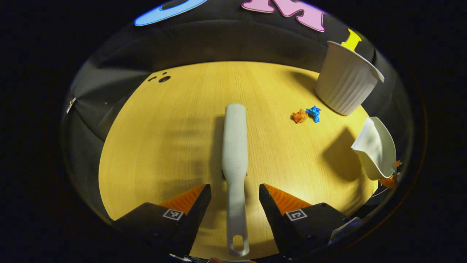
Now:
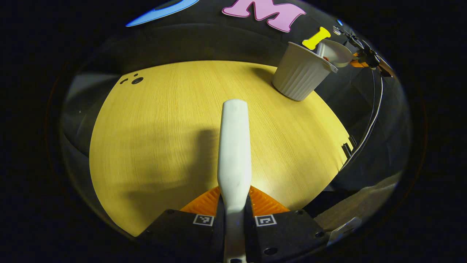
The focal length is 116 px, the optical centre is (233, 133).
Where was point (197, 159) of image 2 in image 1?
moved
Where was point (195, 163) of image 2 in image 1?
moved
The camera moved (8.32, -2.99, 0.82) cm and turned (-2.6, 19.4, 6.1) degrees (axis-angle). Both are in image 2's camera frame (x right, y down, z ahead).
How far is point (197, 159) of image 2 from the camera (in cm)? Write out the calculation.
In image 1: it moved, so can't triangulate
Depth: about 17.5 cm
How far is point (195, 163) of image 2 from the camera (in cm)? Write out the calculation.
In image 1: it moved, so can't triangulate
Depth: about 17.1 cm
